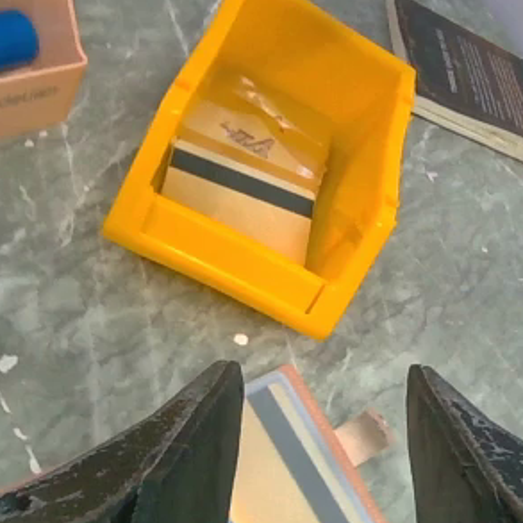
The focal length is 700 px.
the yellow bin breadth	0.121 m
